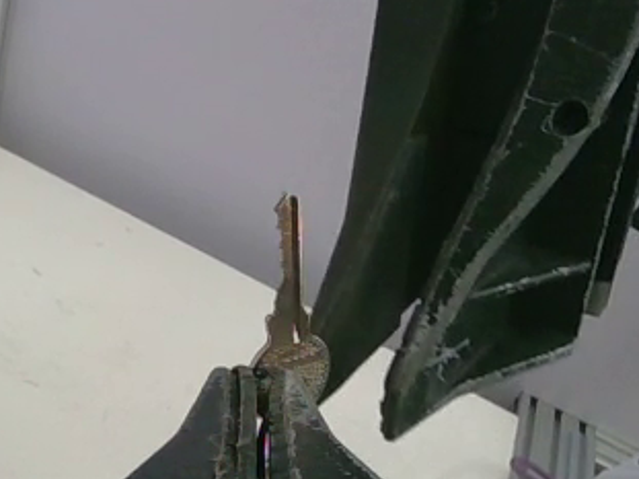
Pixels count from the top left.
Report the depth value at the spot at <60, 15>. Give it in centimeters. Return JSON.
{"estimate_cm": 89.2}
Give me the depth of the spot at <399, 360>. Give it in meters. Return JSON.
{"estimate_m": 0.166}
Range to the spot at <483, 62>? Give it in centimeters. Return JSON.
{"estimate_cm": 20.9}
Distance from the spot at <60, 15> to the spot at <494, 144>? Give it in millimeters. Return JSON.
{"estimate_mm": 807}
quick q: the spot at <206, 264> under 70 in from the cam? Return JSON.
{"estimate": true}
